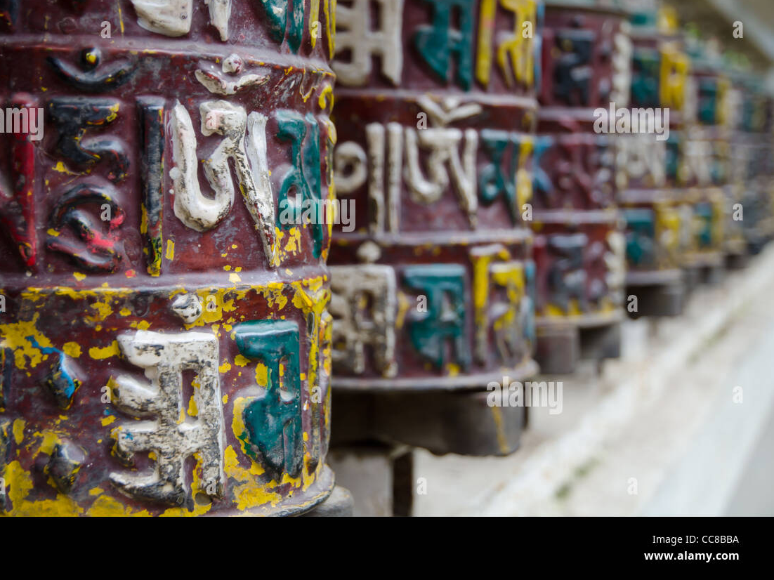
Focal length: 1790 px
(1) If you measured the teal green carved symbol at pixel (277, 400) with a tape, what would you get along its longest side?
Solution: approximately 0.3 ft
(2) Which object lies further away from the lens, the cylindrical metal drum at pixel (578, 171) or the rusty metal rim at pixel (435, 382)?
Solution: the cylindrical metal drum
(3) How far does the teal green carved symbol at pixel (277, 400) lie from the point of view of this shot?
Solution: approximately 3.9 ft
